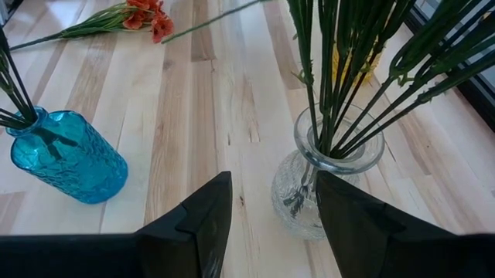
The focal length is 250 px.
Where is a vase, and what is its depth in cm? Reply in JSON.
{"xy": [60, 150], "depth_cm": 20.6}
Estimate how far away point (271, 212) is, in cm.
25.5
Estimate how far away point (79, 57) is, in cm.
41.5
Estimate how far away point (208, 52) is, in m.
0.404
